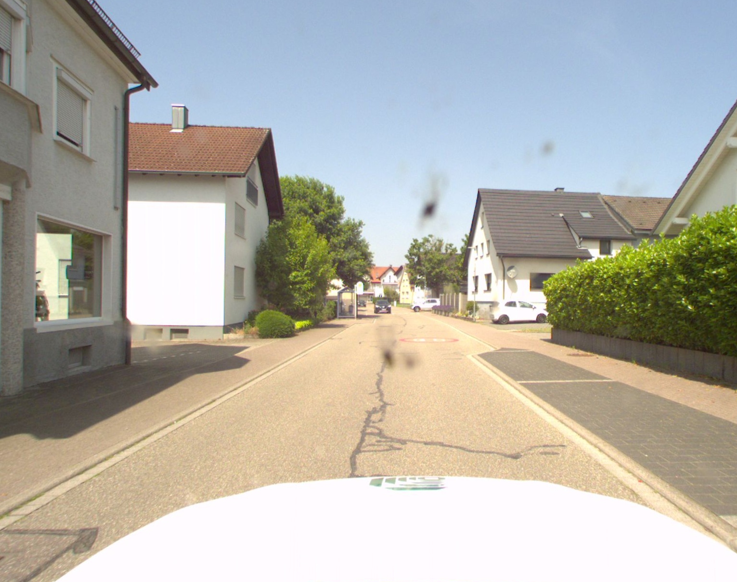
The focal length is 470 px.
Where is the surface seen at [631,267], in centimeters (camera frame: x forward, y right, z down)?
(1040, 611, -52)

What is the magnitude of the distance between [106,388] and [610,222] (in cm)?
3346

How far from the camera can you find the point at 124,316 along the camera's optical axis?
36.2 feet

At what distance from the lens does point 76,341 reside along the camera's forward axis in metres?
9.21

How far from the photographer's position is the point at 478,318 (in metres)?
31.1

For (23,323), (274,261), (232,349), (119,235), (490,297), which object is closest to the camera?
(23,323)

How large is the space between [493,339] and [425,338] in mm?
2735

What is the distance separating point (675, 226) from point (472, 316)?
707 inches

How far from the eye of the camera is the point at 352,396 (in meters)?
7.60

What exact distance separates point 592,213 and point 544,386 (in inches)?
1174

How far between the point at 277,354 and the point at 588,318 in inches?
357

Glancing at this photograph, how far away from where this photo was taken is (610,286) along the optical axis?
448 inches

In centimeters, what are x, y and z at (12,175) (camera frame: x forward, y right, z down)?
(692, -493, -158)

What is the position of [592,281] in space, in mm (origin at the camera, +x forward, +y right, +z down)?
(12358, 6172, -263)

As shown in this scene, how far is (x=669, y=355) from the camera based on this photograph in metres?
9.79

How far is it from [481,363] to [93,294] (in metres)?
8.86

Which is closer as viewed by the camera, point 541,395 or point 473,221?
point 541,395

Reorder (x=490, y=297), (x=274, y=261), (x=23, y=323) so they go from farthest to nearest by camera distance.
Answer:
(x=490, y=297)
(x=274, y=261)
(x=23, y=323)

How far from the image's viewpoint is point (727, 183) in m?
14.5

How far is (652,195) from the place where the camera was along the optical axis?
116 ft

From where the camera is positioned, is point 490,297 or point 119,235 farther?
point 490,297

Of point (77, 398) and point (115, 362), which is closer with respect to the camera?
point (77, 398)

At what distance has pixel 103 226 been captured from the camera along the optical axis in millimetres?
10218
